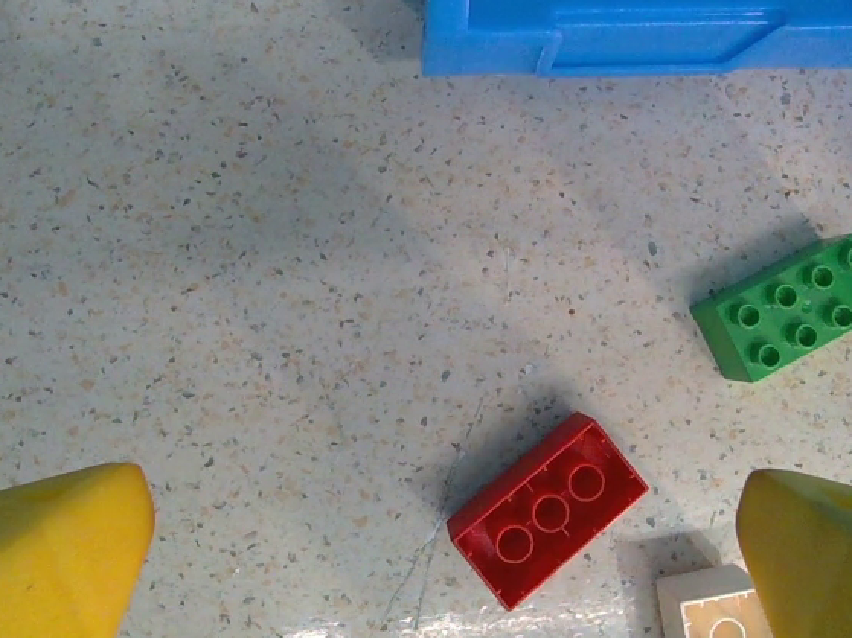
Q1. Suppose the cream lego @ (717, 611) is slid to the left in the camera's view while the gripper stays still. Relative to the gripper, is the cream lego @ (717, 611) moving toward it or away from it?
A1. toward it

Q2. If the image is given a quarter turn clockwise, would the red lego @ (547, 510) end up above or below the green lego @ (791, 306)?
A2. above

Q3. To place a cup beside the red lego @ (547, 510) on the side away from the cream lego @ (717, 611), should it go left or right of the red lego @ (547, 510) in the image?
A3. left

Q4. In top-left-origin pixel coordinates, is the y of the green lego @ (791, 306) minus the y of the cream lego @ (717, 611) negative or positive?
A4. negative

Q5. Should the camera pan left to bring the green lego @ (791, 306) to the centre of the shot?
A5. no

